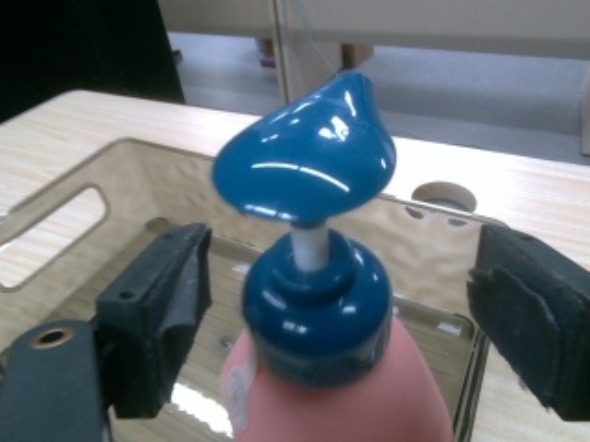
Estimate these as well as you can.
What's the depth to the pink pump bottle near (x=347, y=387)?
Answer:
9.8 cm.
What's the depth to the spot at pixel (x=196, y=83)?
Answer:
224.3 cm.
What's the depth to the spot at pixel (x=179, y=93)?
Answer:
155.3 cm.
